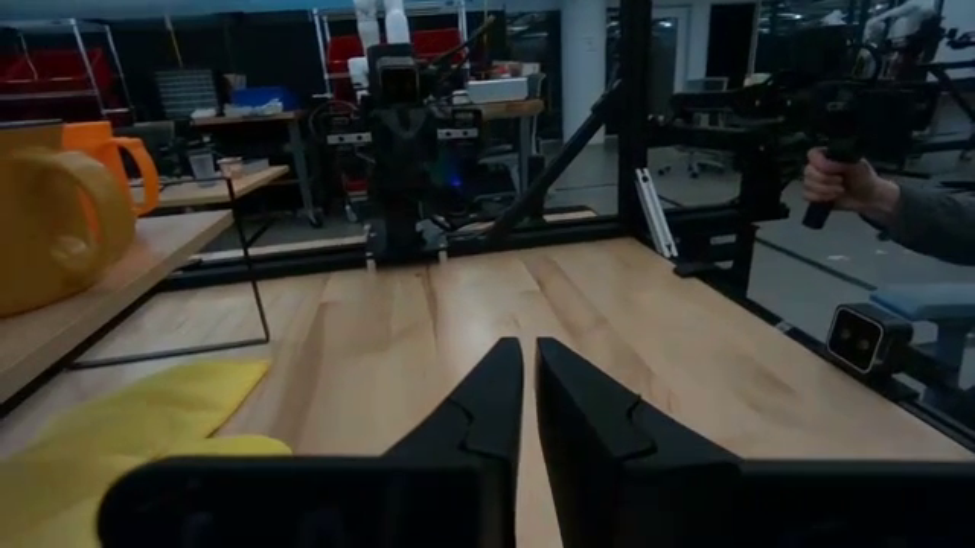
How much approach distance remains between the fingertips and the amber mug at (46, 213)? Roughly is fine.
Close to 17 cm.

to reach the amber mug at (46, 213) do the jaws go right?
No

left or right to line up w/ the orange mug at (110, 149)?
Left.

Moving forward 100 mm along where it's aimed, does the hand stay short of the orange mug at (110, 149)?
Yes

